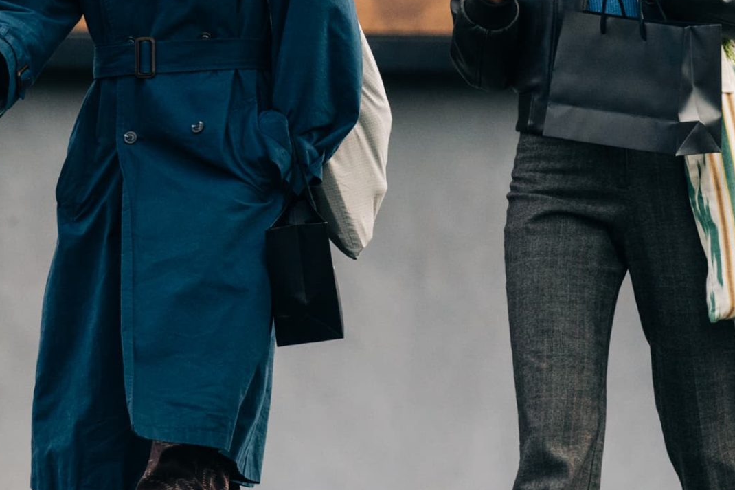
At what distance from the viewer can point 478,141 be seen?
20.8m

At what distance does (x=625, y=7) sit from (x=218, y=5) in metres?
0.76

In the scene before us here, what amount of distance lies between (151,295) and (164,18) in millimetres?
538

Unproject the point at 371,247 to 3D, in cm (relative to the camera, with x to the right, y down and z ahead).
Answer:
(2, 1, 2070)

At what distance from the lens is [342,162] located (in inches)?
380

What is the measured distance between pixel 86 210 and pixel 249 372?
1.66ft

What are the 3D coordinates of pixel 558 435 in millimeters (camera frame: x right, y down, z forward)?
(343, 342, 9157)

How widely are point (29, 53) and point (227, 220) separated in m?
0.48

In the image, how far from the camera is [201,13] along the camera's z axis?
372 inches

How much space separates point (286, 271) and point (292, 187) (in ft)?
0.64

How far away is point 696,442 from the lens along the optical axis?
9.48 meters

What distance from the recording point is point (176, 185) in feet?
30.6

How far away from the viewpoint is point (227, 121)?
9360mm

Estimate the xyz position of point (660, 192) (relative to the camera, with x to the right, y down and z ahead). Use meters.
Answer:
(0.54, -0.10, 9.32)

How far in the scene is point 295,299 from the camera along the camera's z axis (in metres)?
9.38

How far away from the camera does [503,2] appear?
925 cm

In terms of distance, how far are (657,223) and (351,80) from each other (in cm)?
65

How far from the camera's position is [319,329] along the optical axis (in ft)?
30.8
